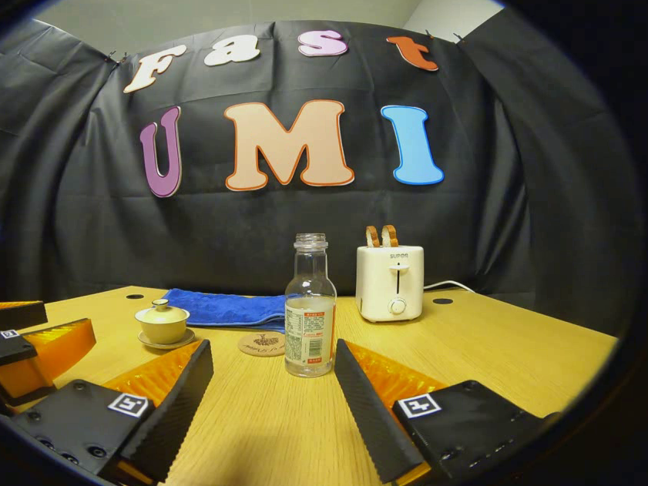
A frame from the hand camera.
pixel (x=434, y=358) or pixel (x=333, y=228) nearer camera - Pixel (x=434, y=358).
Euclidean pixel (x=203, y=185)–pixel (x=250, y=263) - 30.5 centimeters.
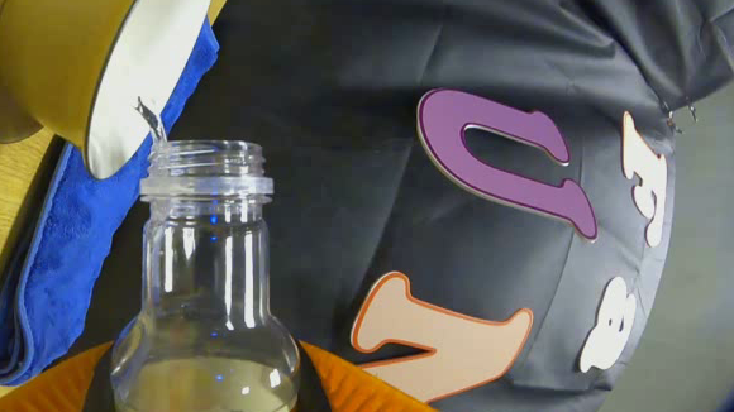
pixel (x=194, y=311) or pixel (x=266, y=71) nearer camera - Pixel (x=194, y=311).
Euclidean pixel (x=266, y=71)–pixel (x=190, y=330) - 50.1 centimeters.
